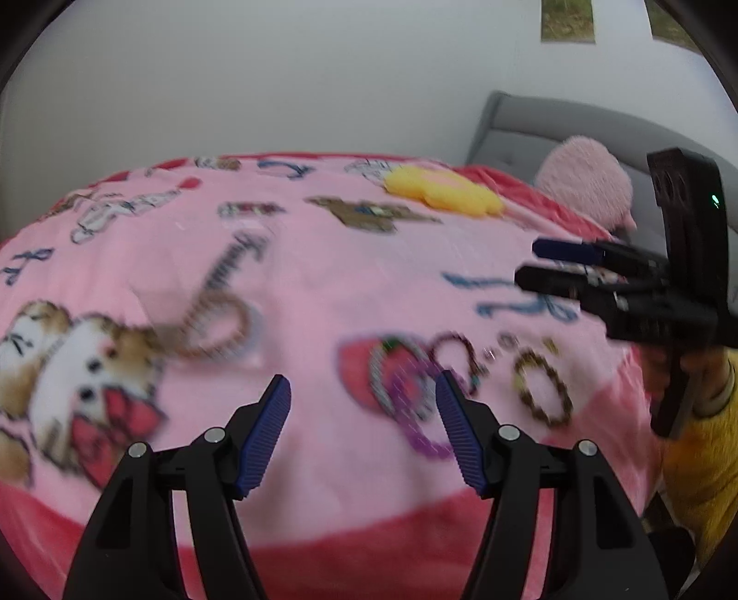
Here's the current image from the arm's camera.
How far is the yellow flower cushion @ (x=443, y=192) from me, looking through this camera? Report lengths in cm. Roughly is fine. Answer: 59 cm
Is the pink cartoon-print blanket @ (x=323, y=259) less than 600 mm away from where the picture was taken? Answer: yes
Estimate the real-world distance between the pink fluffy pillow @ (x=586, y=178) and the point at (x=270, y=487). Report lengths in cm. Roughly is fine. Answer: 110 cm
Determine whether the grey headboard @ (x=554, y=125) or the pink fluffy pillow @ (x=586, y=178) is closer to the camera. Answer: the pink fluffy pillow
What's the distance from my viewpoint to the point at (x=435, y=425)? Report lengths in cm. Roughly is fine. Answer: 17 cm
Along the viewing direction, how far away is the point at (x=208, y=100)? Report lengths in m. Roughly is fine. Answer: 0.84 m
